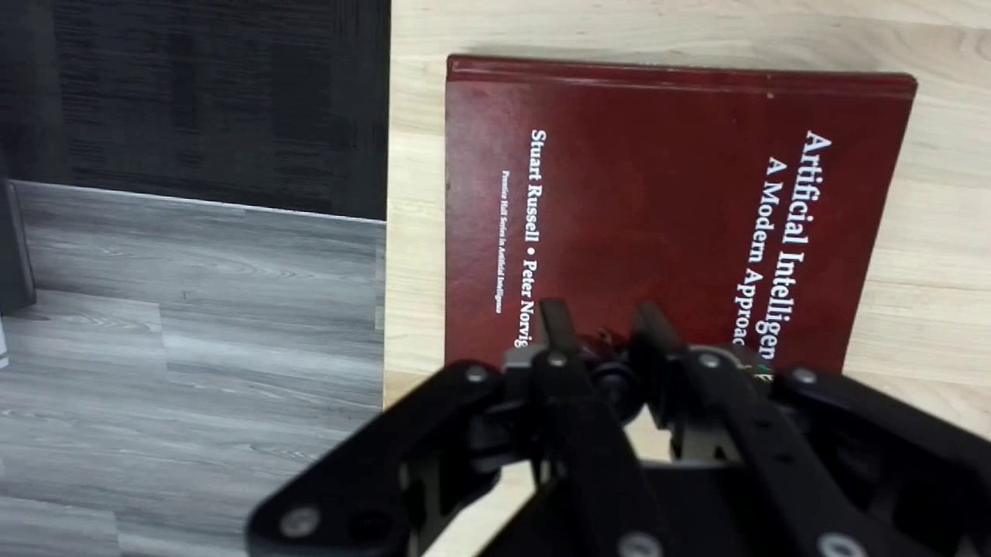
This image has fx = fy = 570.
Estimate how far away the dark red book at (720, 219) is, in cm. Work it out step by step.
True span: about 23.8 cm
Edges: (447, 208), (878, 226)
Span in the image = sqrt((878 - 447)^2 + (226 - 208)^2) = 431 px
Distance = focal length * true span / span in the image = 570 * 23.8 / 431 = 31.5 cm
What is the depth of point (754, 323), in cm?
33.5
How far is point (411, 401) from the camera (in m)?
0.110
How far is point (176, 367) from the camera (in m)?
1.447
